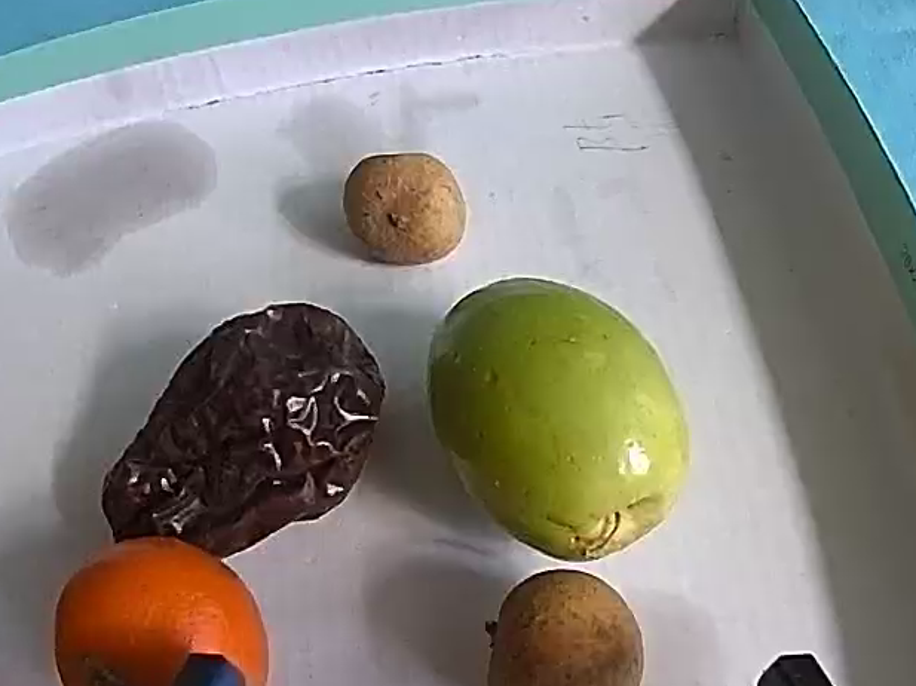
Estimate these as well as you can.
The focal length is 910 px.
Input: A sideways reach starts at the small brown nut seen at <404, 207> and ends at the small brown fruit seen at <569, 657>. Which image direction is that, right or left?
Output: Right.
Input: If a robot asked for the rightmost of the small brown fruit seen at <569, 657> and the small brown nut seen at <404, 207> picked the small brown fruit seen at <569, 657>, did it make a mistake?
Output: No.
